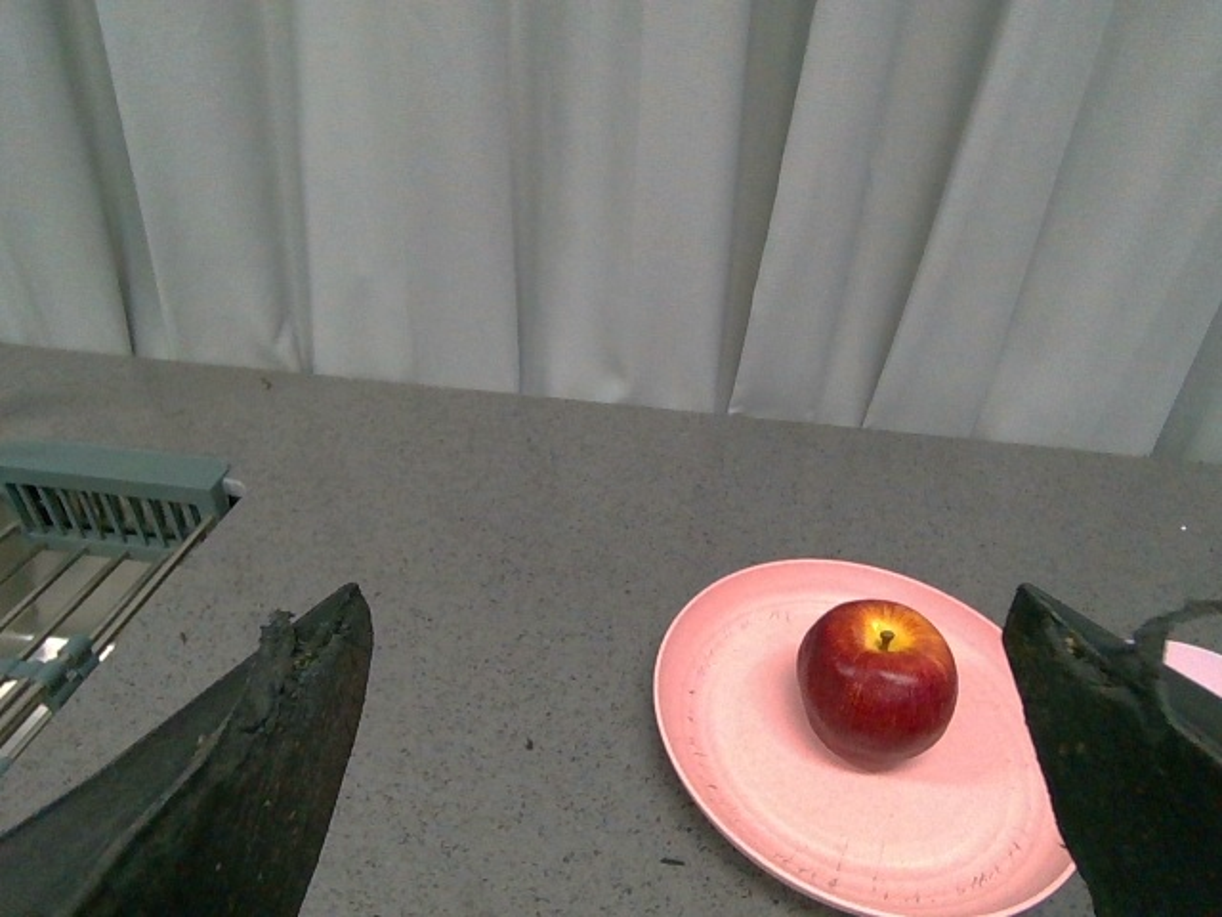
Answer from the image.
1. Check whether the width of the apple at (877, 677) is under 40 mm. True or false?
false
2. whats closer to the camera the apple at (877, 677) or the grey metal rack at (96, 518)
apple
